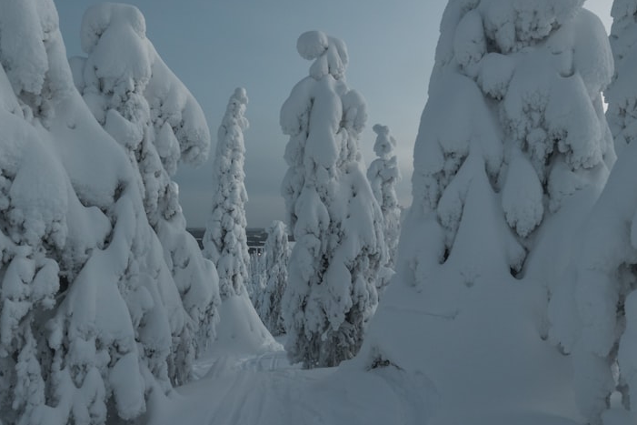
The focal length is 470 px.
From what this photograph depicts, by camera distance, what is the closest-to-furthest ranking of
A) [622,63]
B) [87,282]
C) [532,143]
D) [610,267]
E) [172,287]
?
[610,267] → [87,282] → [532,143] → [172,287] → [622,63]

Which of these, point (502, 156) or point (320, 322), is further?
point (320, 322)

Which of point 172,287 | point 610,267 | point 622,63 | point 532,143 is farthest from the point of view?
point 622,63

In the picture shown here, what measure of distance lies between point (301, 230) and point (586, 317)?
11030 millimetres

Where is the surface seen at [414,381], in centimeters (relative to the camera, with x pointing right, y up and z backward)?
(160, -282, -779)

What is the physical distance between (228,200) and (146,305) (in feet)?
64.1

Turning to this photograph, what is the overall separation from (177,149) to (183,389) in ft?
20.4

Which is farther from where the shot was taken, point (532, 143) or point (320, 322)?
point (320, 322)

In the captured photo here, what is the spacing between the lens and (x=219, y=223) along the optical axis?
2760 centimetres

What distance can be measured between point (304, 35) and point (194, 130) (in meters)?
6.44

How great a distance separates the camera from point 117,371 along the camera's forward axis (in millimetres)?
7016

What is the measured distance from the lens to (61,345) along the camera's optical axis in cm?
663

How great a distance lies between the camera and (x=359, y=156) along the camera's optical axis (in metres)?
17.1

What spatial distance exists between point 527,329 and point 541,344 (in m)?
0.28

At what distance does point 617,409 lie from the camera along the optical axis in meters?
5.64

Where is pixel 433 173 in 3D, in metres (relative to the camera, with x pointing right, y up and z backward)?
(2.22, 0.75, -9.13)

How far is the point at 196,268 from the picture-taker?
12.6 metres

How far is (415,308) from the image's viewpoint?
8.54 meters

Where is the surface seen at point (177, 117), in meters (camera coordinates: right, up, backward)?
(-3.85, 2.58, -12.92)

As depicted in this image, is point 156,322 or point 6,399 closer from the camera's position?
point 6,399

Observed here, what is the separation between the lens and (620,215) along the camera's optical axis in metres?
5.68

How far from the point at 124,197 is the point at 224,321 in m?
19.7

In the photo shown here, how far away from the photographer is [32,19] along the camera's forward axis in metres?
6.77
